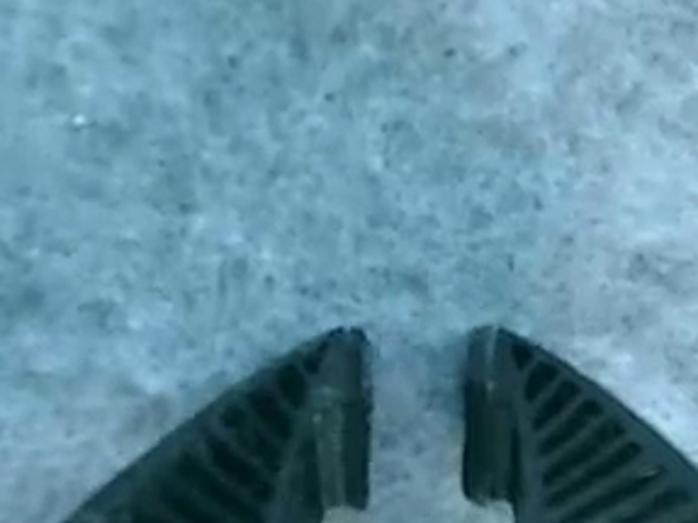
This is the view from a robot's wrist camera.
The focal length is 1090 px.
1. Depth to the surface at (509,397), please. I need it in inches.
The distance between the camera and the surface at (509,397) comes out to 4.3 inches.
2. Is it more than 8 inches from the camera to the surface at (59,370)?
no
3. I want to know how far the surface at (533,378) is from the camera. I need it in inches.
From the viewpoint of this photo, the surface at (533,378) is 4.4 inches away.
4. Guess how far the surface at (127,256) is from the lens. I need it in inches.
The camera sees the surface at (127,256) at a depth of 4.8 inches.
5. What's the camera's distance to the surface at (392,200) in inches?
From the lens, the surface at (392,200) is about 4.7 inches away.
6. Depth of the surface at (137,370) from the viewer in inches?
The photo places the surface at (137,370) at a depth of 4.9 inches.
7. Estimate how far the surface at (137,370) lies from the surface at (509,397) in the physical scene. I need it in inches.
The straight-line distance between the surface at (509,397) and the surface at (137,370) is 1.6 inches.
